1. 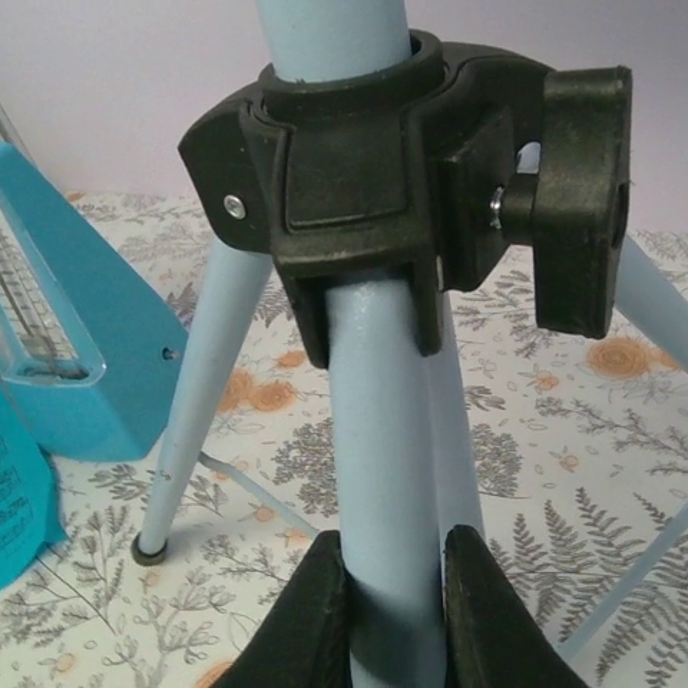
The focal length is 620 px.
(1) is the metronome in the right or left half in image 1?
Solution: left
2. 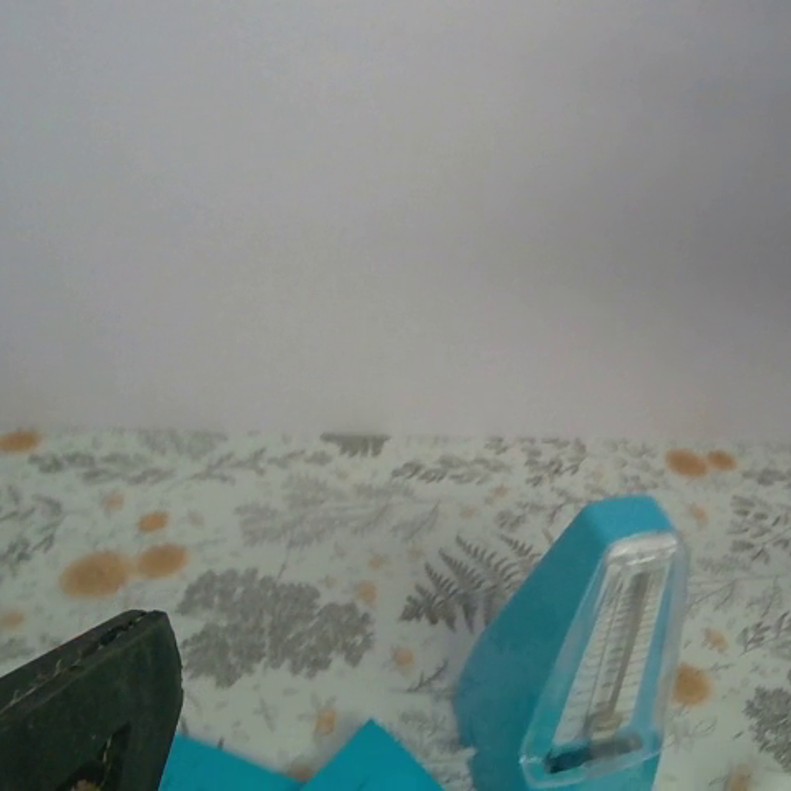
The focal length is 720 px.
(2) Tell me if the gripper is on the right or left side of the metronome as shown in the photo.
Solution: left
